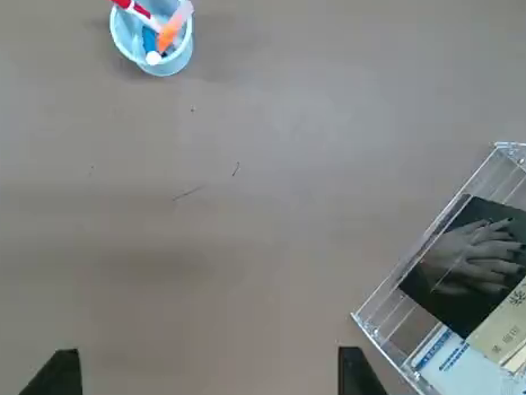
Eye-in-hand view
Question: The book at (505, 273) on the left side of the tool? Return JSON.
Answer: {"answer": false}

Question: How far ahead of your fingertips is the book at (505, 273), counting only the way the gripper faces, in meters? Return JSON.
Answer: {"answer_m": 0.32}

